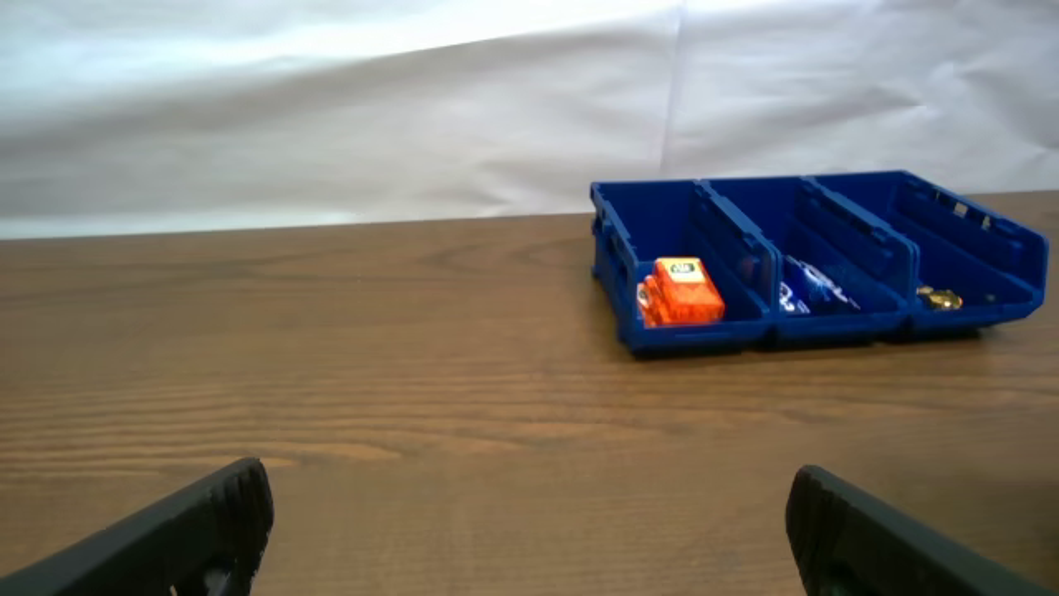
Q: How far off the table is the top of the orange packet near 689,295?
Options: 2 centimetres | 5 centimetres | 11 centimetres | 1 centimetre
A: 5 centimetres
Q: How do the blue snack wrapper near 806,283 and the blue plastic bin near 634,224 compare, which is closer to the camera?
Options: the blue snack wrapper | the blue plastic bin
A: the blue snack wrapper
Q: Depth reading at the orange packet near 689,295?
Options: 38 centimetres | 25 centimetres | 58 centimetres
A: 38 centimetres
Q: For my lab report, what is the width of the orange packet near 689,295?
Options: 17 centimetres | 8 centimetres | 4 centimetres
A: 4 centimetres
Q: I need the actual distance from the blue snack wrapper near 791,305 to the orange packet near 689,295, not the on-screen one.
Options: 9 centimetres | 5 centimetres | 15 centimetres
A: 9 centimetres
